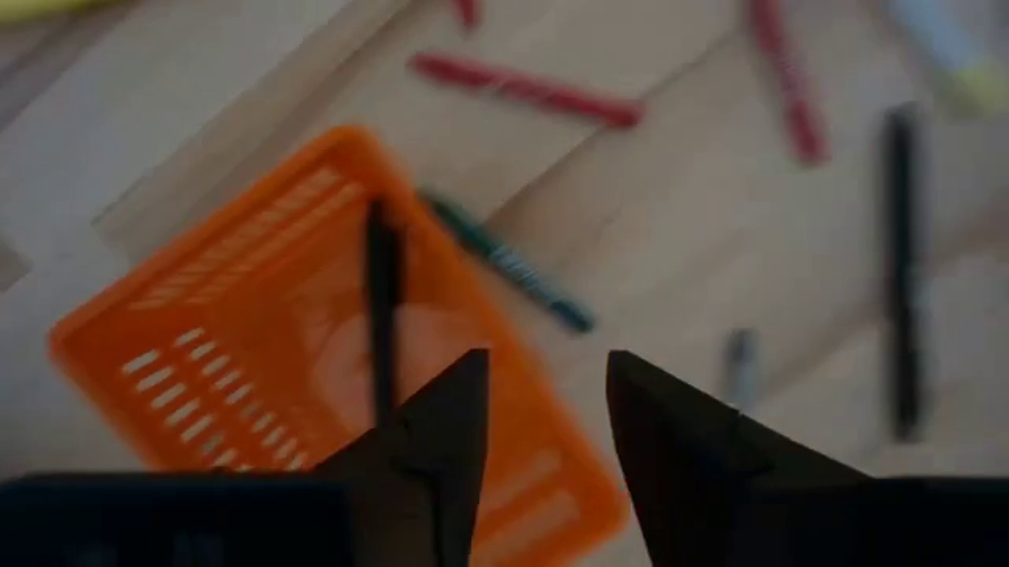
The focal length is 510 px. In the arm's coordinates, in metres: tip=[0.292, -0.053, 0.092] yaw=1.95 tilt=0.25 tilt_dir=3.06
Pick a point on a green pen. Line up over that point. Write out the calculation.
Green pen: pixel (508, 263)
Spot straight below the gripper: (505, 304)
Error right in the picture ~ 0.001 m
Error up in the picture ~ 0.017 m
Picture right, in the arm's axes = (cos(yaw), sin(yaw)) = (cos(1.95), sin(1.95)) = (-0.370, 0.929)
Picture up, in the arm's axes = (-sin(yaw), cos(yaw)) = (-0.929, -0.370)
Move = error right * picture right + error up * picture up = 0.001 * (-0.370, 0.929) + 0.017 * (-0.929, -0.370) = (-0.016, -0.005) m
New position = tip + move = (0.292, -0.053) + (-0.016, -0.005) = (0.276, -0.058) m
Distance to move = sqrt((-0.016)**2 + (-0.005)**2) = 0.017 m
Already lined up (within 0.02 m)? 0.017 < 0.02, so yes
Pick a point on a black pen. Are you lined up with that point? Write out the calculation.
Black pen: pixel (380, 300)
Spot straight below the gripper: (505, 304)
Error right in the picture ~ -0.049 m
Error up in the picture ~ 0.003 m
Picture right, in the arm's axes = (cos(yaw), sin(yaw)) = (cos(1.95), sin(1.95)) = (-0.370, 0.929)
Picture up, in the arm's axes = (-sin(yaw), cos(yaw)) = (-0.929, -0.370)
Move = error right * picture right + error up * picture up = -0.049 * (-0.370, 0.929) + 0.003 * (-0.929, -0.370) = (0.015, -0.047) m
New position = tip + move = (0.292, -0.053) + (0.015, -0.047) = (0.307, -0.100) m
Distance to move = sqrt(0.015**2 + (-0.047)**2) = 0.049 m
Lined up (within 0.02 m)? 0.049 >= 0.02, so no
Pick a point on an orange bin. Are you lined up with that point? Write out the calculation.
Orange bin: pixel (221, 340)
Spot straight below the gripper: (505, 304)
Error right in the picture ~ -0.112 m
Error up in the picture ~ -0.013 m
Picture right, in the arm's axes = (cos(yaw), sin(yaw)) = (cos(1.95), sin(1.95)) = (-0.370, 0.929)
Picture up, in the arm's axes = (-sin(yaw), cos(yaw)) = (-0.929, -0.370)
Move = error right * picture right + error up * picture up = -0.112 * (-0.370, 0.929) + (-0.013) * (-0.929, -0.370) = (0.054, -0.099) m
New position = tip + move = (0.292, -0.053) + (0.054, -0.099) = (0.346, -0.152) m
Distance to move = sqrt(0.054**2 + (-0.099)**2) = 0.113 m
Lined up (within 0.02 m)? 0.113 >= 0.02, so no
